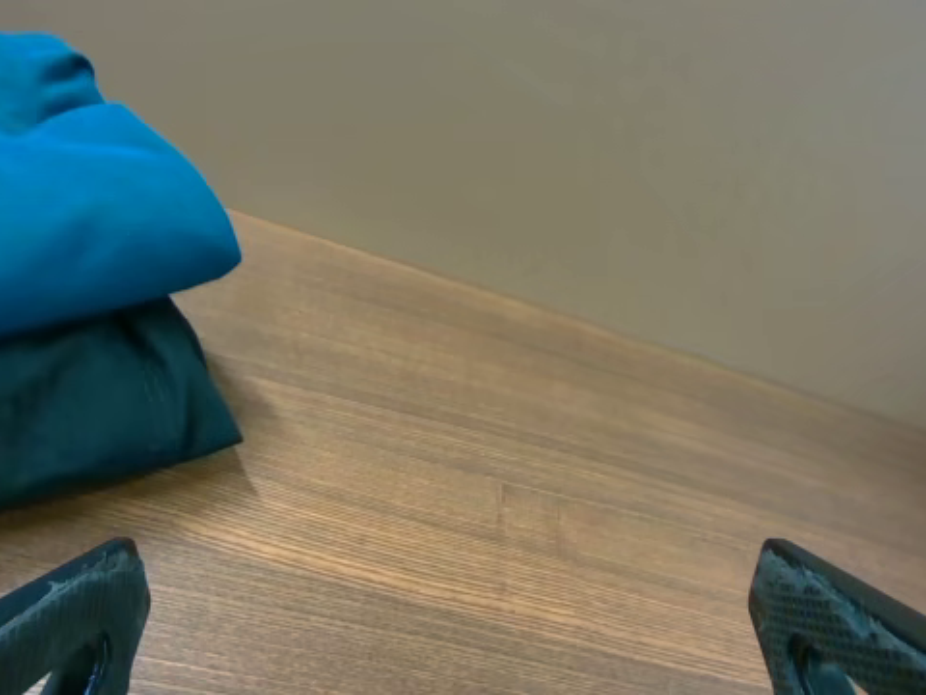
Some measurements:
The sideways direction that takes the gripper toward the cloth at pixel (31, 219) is left.
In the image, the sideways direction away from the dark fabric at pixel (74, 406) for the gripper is right.
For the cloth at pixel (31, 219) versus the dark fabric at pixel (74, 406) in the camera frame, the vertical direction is up.
